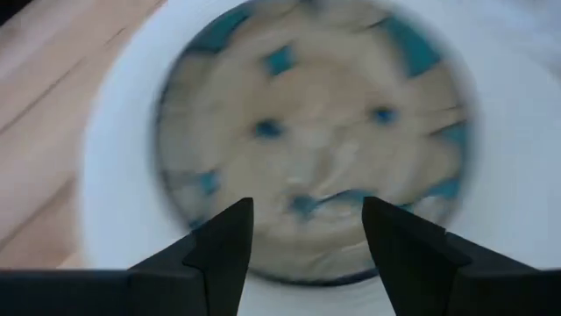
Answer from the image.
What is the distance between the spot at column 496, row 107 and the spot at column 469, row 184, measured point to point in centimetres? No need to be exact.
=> 6
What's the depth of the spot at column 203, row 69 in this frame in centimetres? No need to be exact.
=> 21
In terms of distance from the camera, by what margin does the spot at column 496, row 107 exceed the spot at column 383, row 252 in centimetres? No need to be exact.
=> 11
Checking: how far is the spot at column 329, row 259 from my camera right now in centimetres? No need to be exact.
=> 19
